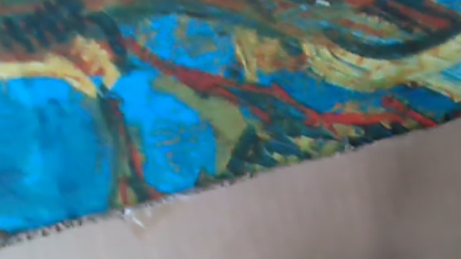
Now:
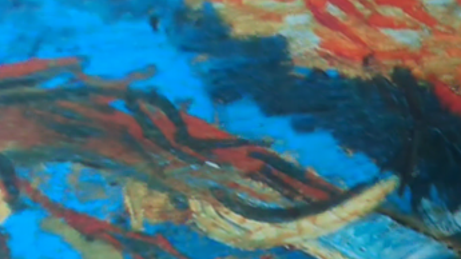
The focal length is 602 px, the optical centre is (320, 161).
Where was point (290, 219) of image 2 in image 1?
[410, 54]
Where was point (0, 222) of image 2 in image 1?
[110, 86]
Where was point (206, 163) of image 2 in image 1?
[316, 1]
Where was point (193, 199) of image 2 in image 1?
[306, 43]
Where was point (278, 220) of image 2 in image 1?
[397, 57]
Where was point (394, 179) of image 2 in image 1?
out of view
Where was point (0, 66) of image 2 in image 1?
out of view
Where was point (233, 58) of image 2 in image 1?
out of view
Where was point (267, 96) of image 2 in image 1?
out of view
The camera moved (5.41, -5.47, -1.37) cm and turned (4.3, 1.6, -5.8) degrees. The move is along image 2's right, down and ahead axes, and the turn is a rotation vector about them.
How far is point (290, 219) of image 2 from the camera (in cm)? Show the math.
In image 1: (410, 54)
Lens distortion: small
With the camera's turn undone = (410, 54) rotated by (-4.3, -1.6, 5.8) degrees = (400, 109)
Shift in x = 400 - 290 = 110 px
Pixels from centre = 400 - 320 = 80 px
Depth = (focal length * move right - pixels from centre * move ahead) / shift = (602 * 5.41 - 80 * (-1.37)) / 110 = (3256.82 - (-109.6)) / 110 = 3366.42 / 110 = 30.6 cm
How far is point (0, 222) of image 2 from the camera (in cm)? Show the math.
In image 1: (110, 86)
Lens distortion: small
With the camera's turn undone = (110, 86) rotated by (-4.3, -1.6, 5.8) degrees = (99, 109)
Shift in y = 109 - 222 = -113 px
Pixels from centre = 109 - 161 = -52 px
Depth = (focal length * move down - pixels from centre * move ahead) / shift = (602 * (-5.47) - (-52) * (-1.37)) / (-113) = (-3292.94 - 71.24) / (-113) = -3364.18 / (-113) = 29.8 cm
